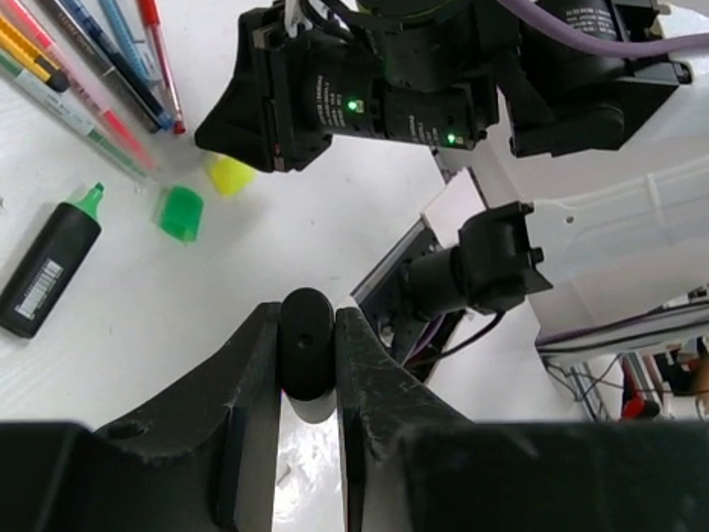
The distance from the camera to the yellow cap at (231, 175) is 44cm.
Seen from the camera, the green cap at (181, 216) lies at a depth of 39cm.
